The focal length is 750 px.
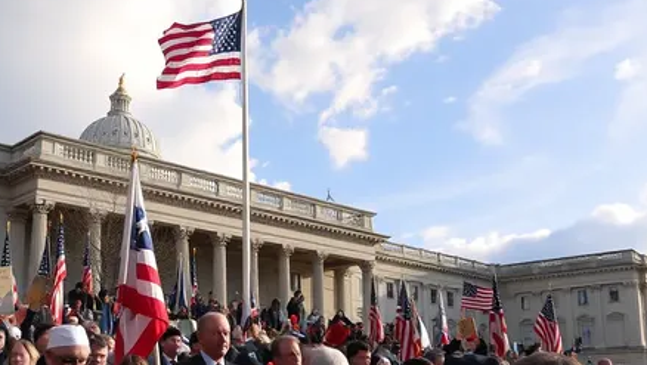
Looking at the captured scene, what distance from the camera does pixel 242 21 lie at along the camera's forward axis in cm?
1952

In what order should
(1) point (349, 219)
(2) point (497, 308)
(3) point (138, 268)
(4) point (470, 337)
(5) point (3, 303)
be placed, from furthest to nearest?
1. (1) point (349, 219)
2. (4) point (470, 337)
3. (2) point (497, 308)
4. (5) point (3, 303)
5. (3) point (138, 268)

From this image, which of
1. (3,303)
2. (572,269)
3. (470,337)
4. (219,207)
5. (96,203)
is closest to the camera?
(3,303)

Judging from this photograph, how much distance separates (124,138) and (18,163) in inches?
921

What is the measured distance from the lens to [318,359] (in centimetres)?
551

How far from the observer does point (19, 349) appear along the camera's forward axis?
7255 mm

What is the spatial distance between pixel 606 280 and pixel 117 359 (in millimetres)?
75193

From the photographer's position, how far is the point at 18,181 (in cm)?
3498

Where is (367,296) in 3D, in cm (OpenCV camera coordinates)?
(309, 816, 5383)

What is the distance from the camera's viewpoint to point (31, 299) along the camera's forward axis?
21909mm

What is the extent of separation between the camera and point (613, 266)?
76.1 m

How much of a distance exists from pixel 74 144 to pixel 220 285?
11.4m

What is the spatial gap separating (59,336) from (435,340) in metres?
52.8

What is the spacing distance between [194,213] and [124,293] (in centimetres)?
3280

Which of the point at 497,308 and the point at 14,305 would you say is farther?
the point at 497,308

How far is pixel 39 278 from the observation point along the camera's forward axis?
2431 centimetres

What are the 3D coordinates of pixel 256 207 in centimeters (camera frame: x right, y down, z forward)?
(-400, 149, 4420)

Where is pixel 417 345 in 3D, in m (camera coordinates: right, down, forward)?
(2.61, 4.56, 21.11)

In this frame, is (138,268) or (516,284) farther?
(516,284)

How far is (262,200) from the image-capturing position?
149ft

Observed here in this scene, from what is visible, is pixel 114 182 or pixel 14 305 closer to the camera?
pixel 14 305

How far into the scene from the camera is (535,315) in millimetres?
77306

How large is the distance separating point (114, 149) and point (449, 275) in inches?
1592
